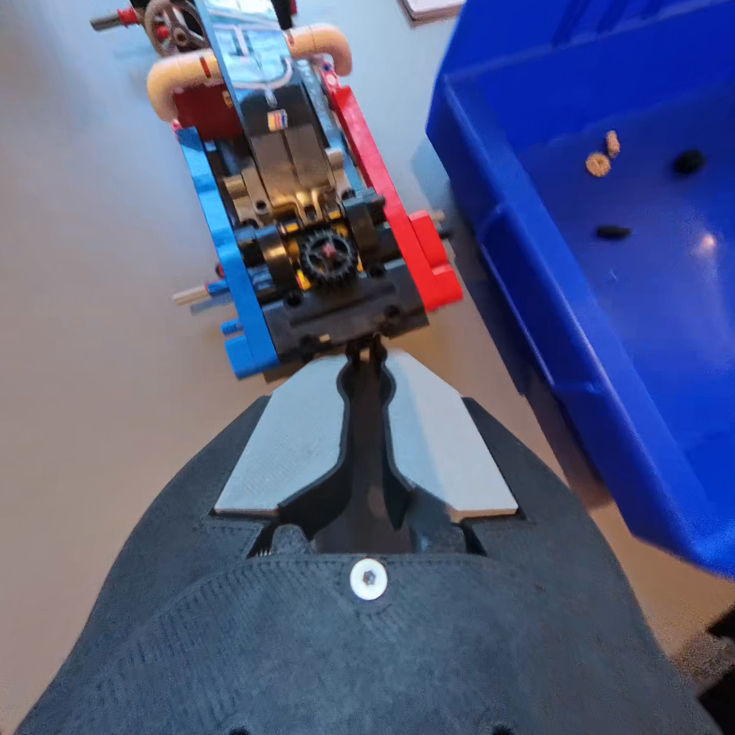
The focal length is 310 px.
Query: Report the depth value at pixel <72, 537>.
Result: 13.6 centimetres or so.
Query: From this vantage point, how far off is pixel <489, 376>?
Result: Depth: 16.0 centimetres.
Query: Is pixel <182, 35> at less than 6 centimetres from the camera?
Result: nope
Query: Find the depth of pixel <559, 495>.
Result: Approximately 6.8 centimetres.
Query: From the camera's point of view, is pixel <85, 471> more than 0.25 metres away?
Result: nope
